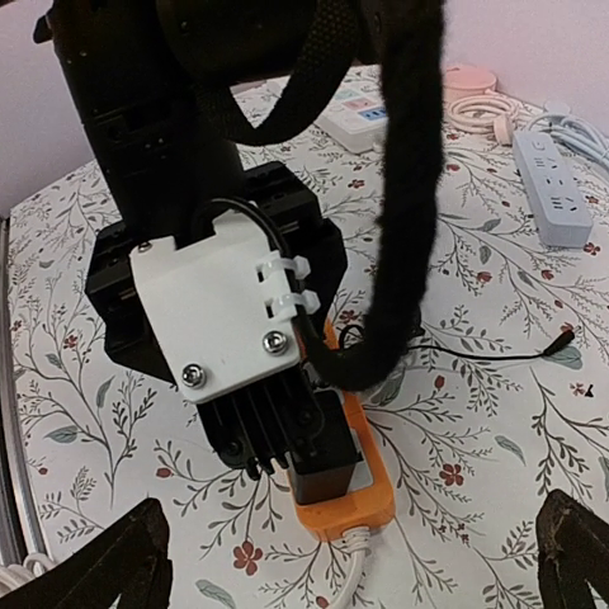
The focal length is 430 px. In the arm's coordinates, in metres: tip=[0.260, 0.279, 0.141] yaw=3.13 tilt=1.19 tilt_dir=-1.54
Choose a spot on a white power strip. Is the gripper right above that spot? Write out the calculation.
White power strip: pixel (563, 218)
Where the gripper would land: (379, 583)
Offset right in the picture ≈ 0.170 m
Offset up in the picture ≈ 0.244 m
Picture right, in the arm's axes = (cos(yaw), sin(yaw)) = (cos(3.13), sin(3.13)) = (-1.000, 0.012)
Picture up, in the arm's axes = (-sin(yaw), cos(yaw)) = (-0.012, -1.000)
Move = offset right × picture right + offset up × picture up = 0.170 × (-1.000, 0.012) + 0.244 × (-0.012, -1.000) = (-0.173, -0.242) m
Goal = tip + move = (0.260, 0.279) + (-0.173, -0.242) = (0.087, 0.037) m
Distance to move = √((-0.173)² + (-0.242)²) = 0.297 m
Lined up (within 0.02 m)? 0.297 ≥ 0.02, so no
